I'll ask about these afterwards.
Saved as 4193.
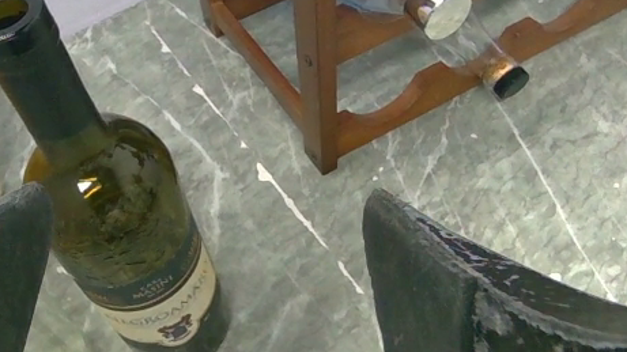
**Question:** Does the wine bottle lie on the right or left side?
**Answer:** left

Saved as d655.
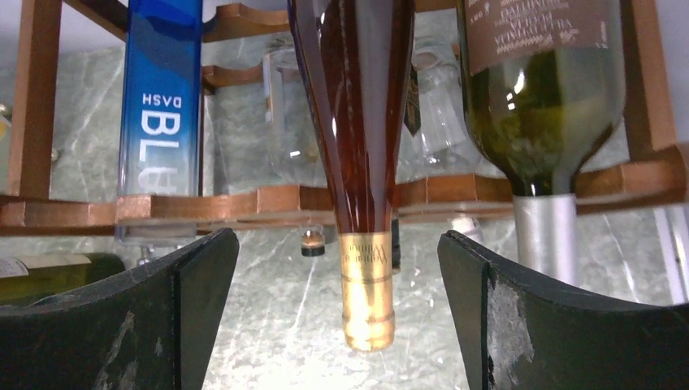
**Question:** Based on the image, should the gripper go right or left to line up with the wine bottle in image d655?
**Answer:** right

